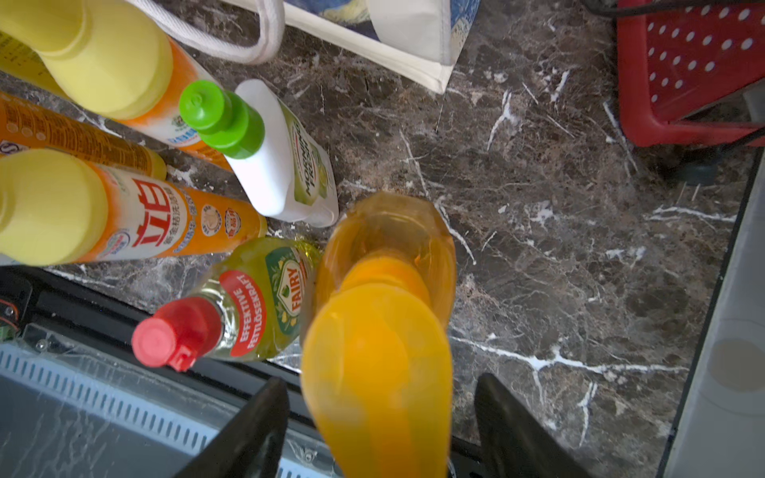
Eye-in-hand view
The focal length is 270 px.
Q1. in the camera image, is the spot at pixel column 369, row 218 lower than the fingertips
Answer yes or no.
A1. No.

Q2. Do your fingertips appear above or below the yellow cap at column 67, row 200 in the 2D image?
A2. The fingertips appear below the yellow cap at column 67, row 200 in the 2D image.

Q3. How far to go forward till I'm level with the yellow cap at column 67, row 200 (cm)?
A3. 5.5 cm in the pointing direction.

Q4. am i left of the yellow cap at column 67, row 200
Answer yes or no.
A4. No.

